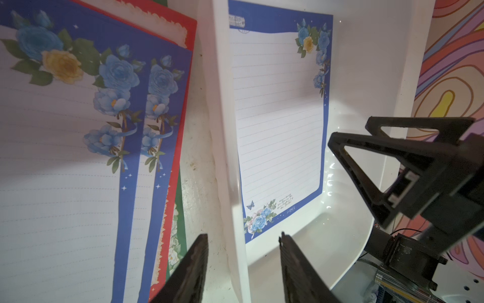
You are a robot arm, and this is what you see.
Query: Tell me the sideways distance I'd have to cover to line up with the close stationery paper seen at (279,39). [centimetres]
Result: Around 4.0 centimetres right.
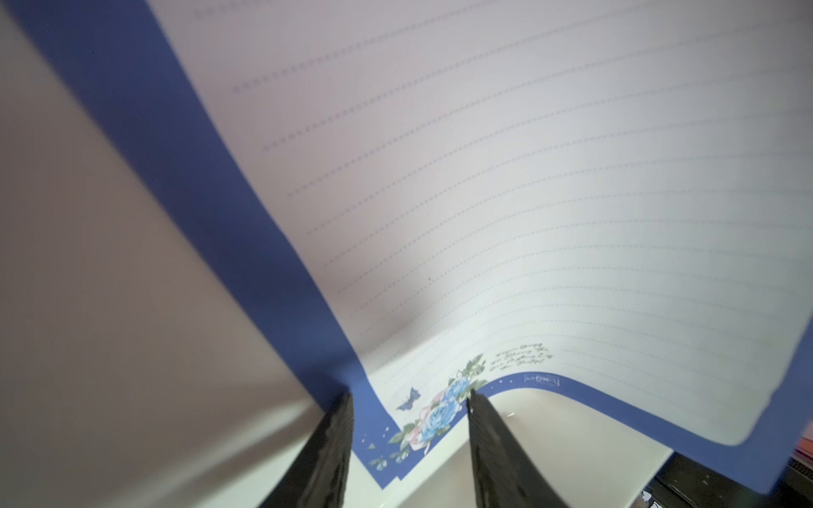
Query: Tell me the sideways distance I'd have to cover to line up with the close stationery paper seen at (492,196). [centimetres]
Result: Around 2.4 centimetres right.
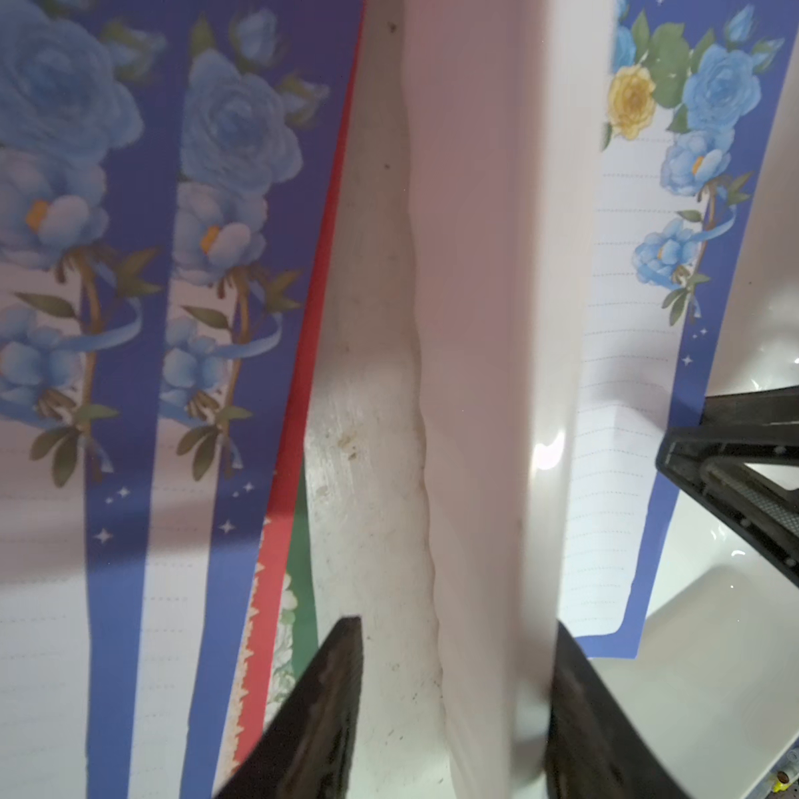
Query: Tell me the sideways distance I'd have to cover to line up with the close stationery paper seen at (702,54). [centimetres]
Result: Around 7.3 centimetres right.
